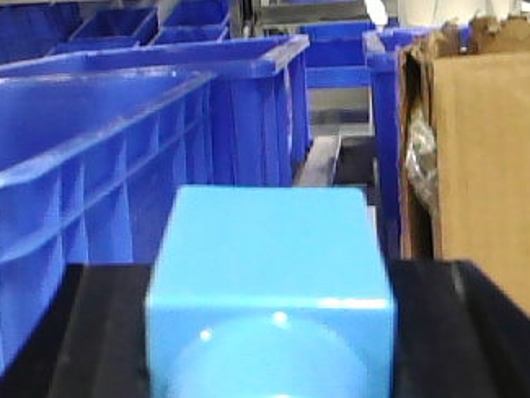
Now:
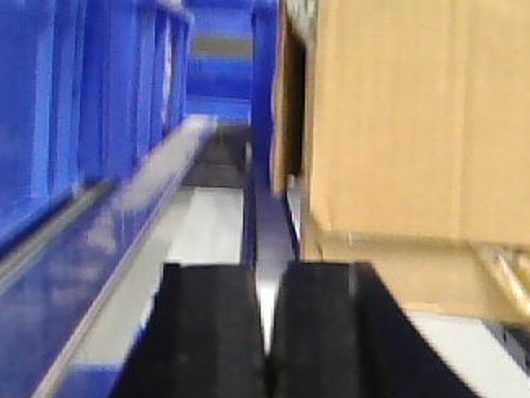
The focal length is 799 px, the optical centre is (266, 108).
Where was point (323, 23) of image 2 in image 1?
[445, 193]
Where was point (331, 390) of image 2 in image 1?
on the gripper
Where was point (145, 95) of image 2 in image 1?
[272, 158]
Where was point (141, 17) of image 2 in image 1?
[260, 87]
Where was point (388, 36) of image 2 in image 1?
[512, 201]
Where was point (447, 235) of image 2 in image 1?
out of view
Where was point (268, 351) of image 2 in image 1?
on the gripper
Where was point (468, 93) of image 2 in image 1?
out of view
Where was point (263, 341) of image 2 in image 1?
on the gripper
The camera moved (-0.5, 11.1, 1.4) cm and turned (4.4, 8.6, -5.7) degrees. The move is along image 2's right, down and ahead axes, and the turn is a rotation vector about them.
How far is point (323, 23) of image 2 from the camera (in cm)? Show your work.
In image 1: (445, 193)
Lens distortion: small
Corrected for the turn = (445, 193) rotated by (-4.4, -8.6, 5.7) degrees = (312, 265)
Parallax in y = 265 − 23 = 242 px
Pixels from centre = 265 − 108 = 157 px
Depth = (focal length × move down − pixels from centre × move ahead) / parallax = (799 × 11.1 − 157 × 1.4) / 242 = (8868.9 − 219.8) / 242 = 8649.1 / 242 = 35.7 cm
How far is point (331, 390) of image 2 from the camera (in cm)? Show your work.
In image 1: it moves with the camera, so can't triangulate
Estimated depth ≈ 8.6 cm
